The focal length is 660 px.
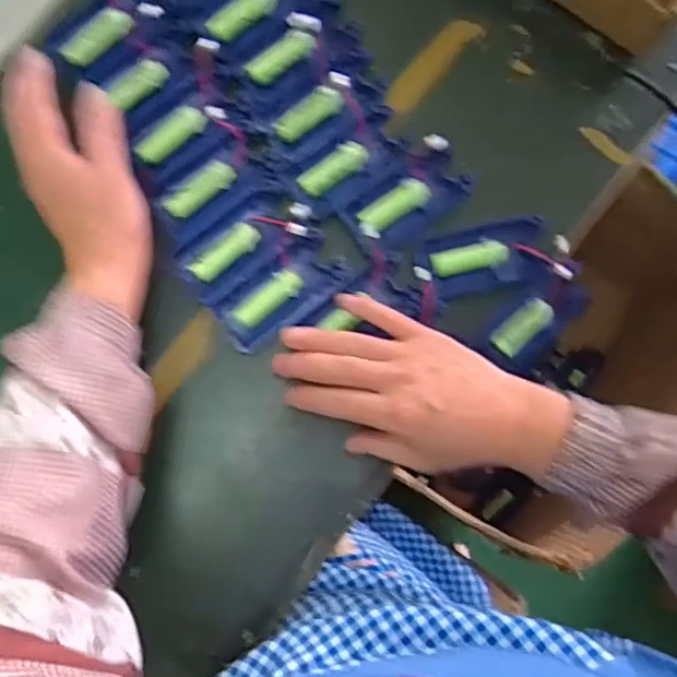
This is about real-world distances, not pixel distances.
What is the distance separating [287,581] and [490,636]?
0.482 ft

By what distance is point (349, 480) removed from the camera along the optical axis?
17.58 inches

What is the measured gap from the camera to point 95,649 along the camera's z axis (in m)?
0.315

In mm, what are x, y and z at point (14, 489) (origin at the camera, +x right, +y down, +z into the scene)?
(-161, 75, 326)

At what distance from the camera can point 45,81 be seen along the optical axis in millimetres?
407

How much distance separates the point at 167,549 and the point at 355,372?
0.185 meters

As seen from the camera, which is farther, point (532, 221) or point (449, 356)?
point (532, 221)

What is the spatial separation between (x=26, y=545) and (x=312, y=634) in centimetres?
16.9

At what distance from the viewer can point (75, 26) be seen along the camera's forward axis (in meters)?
0.476

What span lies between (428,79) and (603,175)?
0.484 feet

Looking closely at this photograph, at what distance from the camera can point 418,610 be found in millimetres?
379

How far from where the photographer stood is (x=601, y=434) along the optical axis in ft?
1.233

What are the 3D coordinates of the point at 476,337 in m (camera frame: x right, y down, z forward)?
(0.095, 0.000, 0.454)

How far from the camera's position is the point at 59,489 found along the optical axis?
1.091 ft

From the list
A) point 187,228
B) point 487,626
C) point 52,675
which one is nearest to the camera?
point 52,675

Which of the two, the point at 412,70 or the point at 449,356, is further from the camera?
the point at 412,70

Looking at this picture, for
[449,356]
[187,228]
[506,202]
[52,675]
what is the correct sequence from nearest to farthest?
1. [52,675]
2. [449,356]
3. [187,228]
4. [506,202]

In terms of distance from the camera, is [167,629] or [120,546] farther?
[167,629]

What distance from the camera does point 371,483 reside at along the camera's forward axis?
446mm

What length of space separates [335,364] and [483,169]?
244 millimetres

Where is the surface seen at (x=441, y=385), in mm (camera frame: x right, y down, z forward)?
(63, 29, 400)

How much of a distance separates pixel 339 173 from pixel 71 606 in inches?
12.22

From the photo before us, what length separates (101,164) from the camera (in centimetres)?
40.1
